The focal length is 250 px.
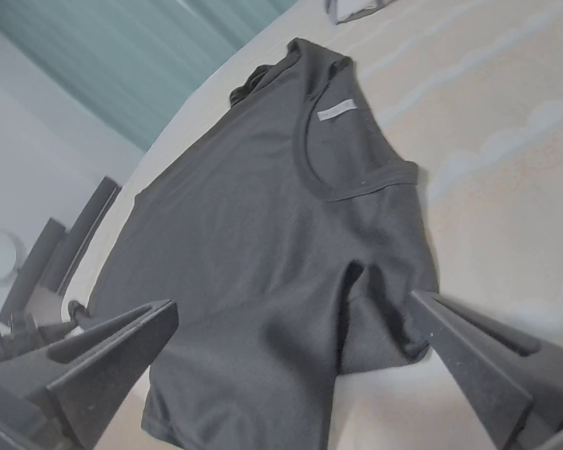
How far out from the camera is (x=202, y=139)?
44.3 cm

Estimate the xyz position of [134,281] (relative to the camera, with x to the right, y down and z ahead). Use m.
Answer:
(-0.209, 0.086, 0.335)

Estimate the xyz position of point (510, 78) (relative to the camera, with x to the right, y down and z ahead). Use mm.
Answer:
(135, -78, 98)

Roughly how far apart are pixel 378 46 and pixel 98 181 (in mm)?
2688

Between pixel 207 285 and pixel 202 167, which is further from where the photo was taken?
pixel 202 167

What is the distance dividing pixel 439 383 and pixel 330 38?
1.352 feet

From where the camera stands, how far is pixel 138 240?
41.4cm

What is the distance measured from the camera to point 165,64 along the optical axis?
1570 millimetres

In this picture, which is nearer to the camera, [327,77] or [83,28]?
[327,77]

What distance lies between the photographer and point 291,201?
0.595ft

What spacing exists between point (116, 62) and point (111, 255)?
6.453 feet

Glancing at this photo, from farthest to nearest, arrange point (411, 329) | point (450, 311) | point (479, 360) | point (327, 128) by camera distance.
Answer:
point (327, 128) → point (411, 329) → point (450, 311) → point (479, 360)

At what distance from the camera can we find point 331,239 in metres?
0.139

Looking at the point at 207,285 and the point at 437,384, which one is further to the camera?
the point at 207,285

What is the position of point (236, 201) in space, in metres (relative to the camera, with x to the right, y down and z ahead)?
(-0.043, -0.022, 0.241)

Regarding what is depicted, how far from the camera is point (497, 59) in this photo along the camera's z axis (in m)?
0.107

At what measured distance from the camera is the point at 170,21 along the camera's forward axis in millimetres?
1272

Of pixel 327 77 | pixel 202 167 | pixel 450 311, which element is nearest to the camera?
pixel 450 311

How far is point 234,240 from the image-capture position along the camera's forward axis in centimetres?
21.1

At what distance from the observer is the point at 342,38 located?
283 millimetres

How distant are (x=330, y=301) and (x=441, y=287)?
4.9cm

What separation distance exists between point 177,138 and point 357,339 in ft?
2.594

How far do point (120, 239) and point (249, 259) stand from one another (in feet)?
1.550
